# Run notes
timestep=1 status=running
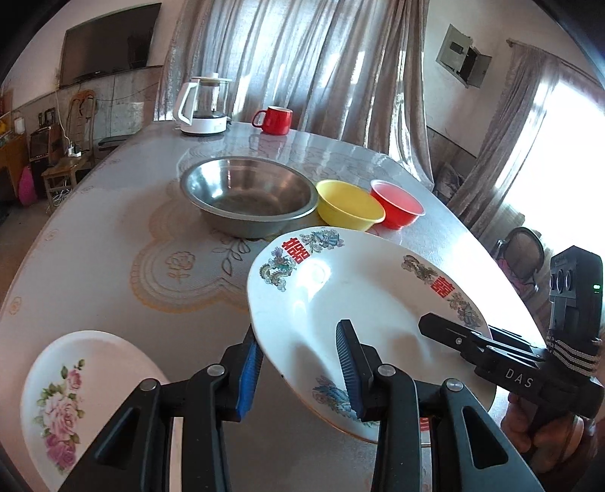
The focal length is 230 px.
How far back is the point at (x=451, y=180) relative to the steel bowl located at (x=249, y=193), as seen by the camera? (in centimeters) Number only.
181
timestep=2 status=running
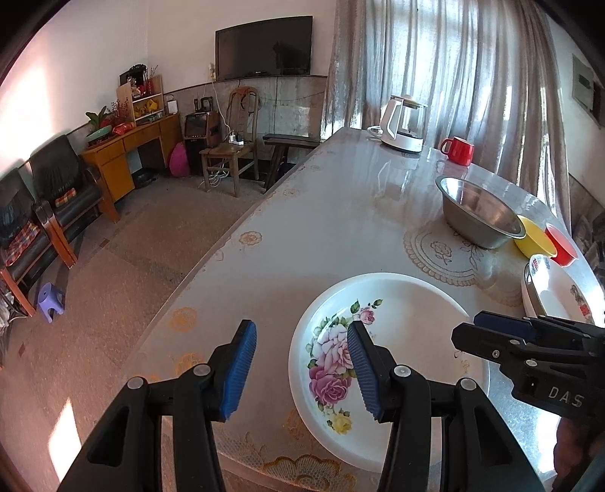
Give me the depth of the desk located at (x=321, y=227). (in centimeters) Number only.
28
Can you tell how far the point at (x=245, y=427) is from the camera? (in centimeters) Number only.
12
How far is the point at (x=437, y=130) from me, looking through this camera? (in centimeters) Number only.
137
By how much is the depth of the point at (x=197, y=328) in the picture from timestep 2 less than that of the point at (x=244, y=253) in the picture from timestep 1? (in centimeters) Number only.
8
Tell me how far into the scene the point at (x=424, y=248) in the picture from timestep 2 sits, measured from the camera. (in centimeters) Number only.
26
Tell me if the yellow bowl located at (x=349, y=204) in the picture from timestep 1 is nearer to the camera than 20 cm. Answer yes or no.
no
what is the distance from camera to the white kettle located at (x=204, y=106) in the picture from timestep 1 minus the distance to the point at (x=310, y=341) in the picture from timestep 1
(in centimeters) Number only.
33
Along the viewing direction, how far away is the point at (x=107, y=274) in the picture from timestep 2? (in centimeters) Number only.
124
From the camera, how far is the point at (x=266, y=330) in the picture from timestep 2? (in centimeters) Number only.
18
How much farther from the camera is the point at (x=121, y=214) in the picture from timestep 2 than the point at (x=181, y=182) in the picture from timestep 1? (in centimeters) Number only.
154
